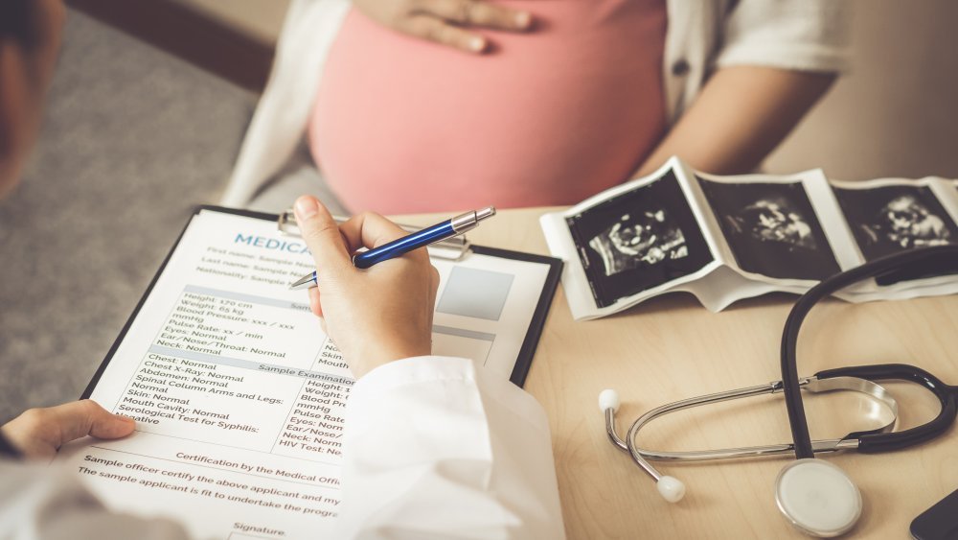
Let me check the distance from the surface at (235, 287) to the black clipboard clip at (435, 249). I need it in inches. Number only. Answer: 4.7
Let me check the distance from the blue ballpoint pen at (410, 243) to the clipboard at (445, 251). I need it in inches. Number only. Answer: 2.7
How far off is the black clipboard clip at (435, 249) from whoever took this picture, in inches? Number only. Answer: 23.1
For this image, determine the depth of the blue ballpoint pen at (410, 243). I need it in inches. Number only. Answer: 20.4
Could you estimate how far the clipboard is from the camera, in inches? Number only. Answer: 23.0
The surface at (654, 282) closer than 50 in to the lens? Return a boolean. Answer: True
